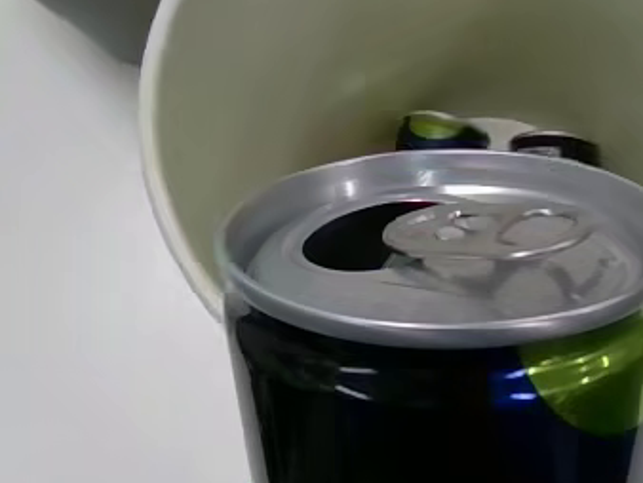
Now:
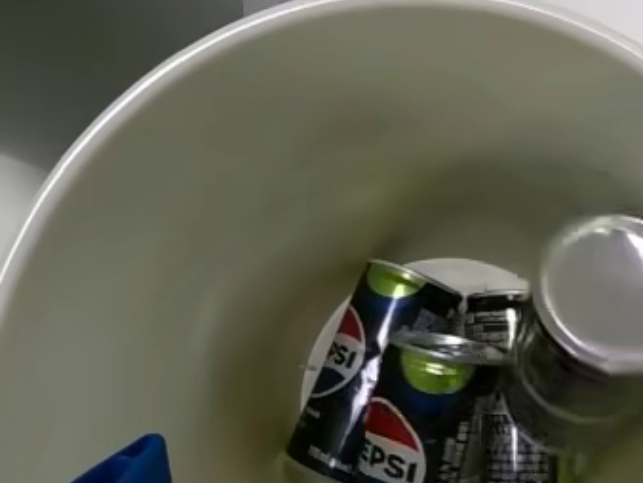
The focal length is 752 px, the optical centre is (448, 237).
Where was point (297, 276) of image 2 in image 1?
[354, 119]
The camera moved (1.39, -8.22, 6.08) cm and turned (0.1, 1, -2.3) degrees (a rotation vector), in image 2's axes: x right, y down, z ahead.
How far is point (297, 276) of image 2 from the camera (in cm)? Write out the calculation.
Same point in image 1: (354, 119)
Lens distortion: small
Without the rotation = (354, 119) rotated by (-0.1, -1, 2.3) degrees = (345, 116)
Parallax in y = 116 − 276 = -160 px
Pixels from centre = 116 − 237 = -121 px
Depth = (focal length × move down − pixels from centre × move ahead) / parallax = (752 × (-8.22) − (-121) × 6.08) / (-160) = (-6181.44 − (-735.68)) / (-160) = -5445.76 / (-160) = 34.0 cm
